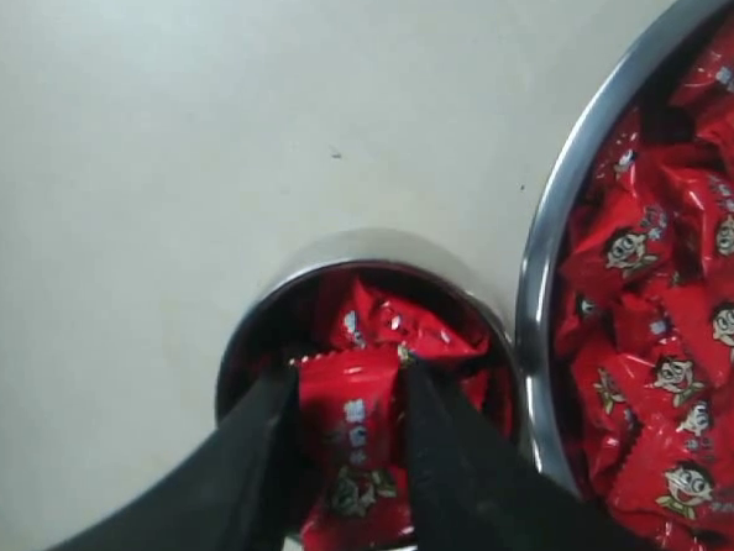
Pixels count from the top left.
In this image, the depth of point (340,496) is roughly 133 millimeters.
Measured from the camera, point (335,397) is 126 millimeters away.
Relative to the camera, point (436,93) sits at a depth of 202 millimeters.
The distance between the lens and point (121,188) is 212 millimeters.
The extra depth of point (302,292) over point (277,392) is 41 millimeters.
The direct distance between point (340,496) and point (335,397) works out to 23 millimeters.
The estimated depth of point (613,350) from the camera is 194 millimeters.
